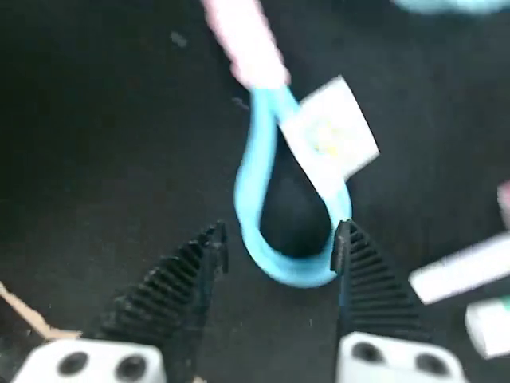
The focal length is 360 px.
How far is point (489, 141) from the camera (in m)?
0.145
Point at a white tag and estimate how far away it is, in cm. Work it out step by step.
Position in the image: (328, 136)
Edge pixels: (306, 97), (355, 173)
Span in the image = sqrt((355 - 306)**2 + (173 - 97)**2) = 90 px
Real span ~ 3.8 cm
Depth = focal length * real span / span in the image = 360 * 3.8 / 90 = 15.2 cm
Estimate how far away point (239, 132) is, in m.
0.146
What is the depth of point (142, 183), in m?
0.156
